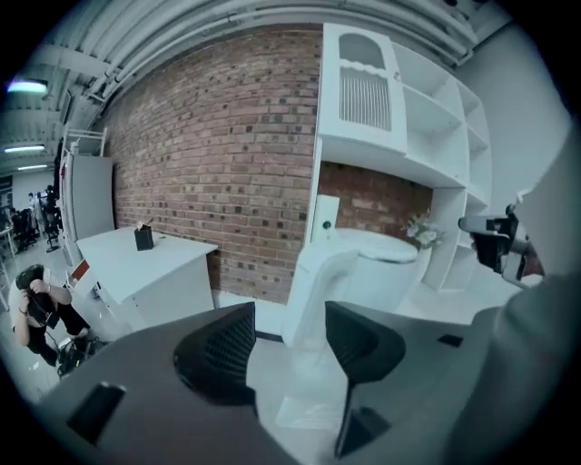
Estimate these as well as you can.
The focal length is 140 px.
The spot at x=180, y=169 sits 31 in from the camera.
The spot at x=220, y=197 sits 31 in from the camera.
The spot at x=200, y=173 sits 30 in from the camera.
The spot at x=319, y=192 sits 28 in from the camera.
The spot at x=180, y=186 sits 32 in from the camera.
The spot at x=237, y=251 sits 34 in from the camera.
